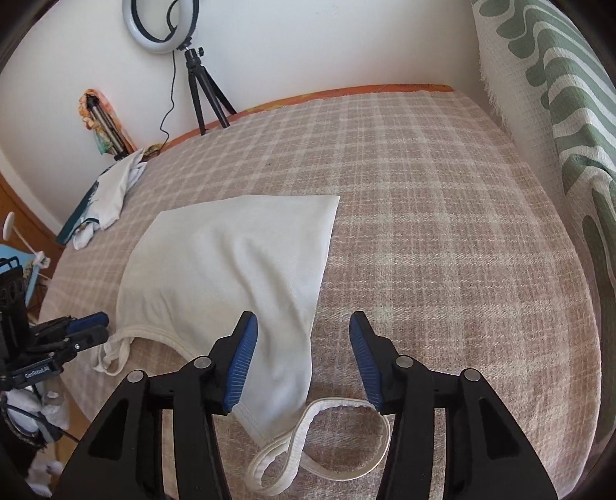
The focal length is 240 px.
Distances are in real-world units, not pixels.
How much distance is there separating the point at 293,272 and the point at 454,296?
0.11 metres

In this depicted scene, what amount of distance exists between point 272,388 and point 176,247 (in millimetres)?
168

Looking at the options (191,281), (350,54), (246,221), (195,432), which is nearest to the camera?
(195,432)

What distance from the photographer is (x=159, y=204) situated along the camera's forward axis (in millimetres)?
308

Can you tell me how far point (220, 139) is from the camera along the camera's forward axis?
0.37 m

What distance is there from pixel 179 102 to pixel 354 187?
0.53 meters

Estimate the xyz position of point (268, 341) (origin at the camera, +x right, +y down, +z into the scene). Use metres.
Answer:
(-0.022, 0.053, 0.137)

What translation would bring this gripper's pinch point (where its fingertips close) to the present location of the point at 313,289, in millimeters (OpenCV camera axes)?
(5, -14, 27)

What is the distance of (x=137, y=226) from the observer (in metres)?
0.30

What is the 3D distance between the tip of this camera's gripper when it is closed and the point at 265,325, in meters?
0.03

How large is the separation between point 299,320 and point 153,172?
0.48 metres

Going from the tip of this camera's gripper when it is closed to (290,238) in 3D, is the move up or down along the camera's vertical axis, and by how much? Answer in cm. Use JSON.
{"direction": "up", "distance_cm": 5.0}

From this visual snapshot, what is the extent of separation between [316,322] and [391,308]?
0.158 ft

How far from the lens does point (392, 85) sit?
0.35 meters

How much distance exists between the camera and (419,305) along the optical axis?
0.13m

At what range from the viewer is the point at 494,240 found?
0.14m

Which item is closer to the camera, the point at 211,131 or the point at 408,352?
the point at 408,352

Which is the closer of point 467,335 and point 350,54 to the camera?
point 467,335

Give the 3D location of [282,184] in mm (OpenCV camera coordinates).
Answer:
(-23, -72, 233)

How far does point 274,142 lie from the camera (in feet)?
0.97

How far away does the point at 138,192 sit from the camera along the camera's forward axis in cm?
38.4

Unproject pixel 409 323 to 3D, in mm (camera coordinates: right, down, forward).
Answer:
(63, 41, 129)

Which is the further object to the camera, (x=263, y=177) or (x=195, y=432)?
(x=263, y=177)

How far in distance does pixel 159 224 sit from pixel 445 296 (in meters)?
0.32

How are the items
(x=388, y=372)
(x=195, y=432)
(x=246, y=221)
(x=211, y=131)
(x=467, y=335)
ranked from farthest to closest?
1. (x=211, y=131)
2. (x=246, y=221)
3. (x=467, y=335)
4. (x=388, y=372)
5. (x=195, y=432)

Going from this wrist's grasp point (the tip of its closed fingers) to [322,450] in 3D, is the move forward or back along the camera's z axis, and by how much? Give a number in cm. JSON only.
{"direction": "back", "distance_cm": 2.9}

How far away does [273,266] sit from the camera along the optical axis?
0.558 ft
